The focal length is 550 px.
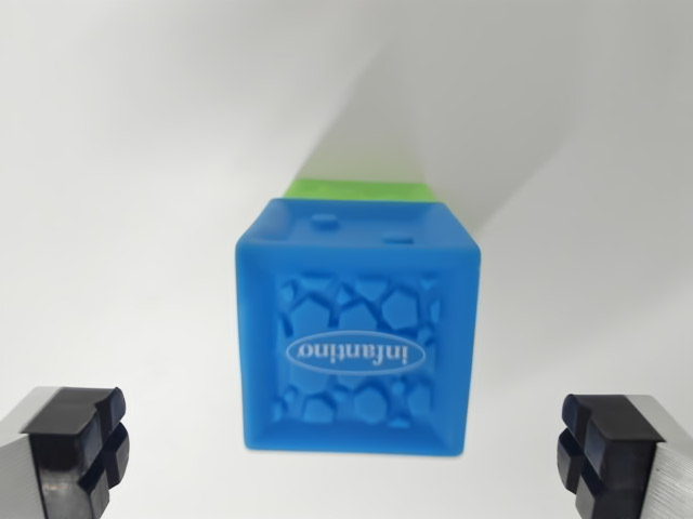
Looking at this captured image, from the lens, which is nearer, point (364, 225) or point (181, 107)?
point (364, 225)

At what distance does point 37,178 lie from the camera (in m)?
0.216

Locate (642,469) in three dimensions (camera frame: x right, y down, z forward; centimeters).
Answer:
(4.7, 3.4, 9.1)

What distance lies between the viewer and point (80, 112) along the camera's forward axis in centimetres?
20.8

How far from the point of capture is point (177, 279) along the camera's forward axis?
0.750ft

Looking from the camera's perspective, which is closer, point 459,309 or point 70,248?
point 459,309

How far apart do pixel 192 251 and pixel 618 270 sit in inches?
6.89

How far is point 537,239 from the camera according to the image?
8.76 inches

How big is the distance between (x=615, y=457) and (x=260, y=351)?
7.5cm

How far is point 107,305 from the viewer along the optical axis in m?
0.232

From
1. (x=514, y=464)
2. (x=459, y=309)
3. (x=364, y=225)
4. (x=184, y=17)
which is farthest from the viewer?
(x=514, y=464)

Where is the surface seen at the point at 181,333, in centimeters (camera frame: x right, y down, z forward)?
(-7.4, 3.1, 23.6)

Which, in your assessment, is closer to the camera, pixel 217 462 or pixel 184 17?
pixel 184 17

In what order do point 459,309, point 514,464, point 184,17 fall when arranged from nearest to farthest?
1. point 459,309
2. point 184,17
3. point 514,464

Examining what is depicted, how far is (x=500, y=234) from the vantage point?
0.728 ft

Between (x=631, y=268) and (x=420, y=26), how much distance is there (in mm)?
128

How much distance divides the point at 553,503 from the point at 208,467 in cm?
16.4

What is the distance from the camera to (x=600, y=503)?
93 mm

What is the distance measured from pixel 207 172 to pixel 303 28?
0.213ft

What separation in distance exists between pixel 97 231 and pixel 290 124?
0.090 m

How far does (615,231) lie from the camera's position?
8.71 inches

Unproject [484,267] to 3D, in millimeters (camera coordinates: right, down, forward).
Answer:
(54, 3, 227)

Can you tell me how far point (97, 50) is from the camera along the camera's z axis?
20.1 centimetres
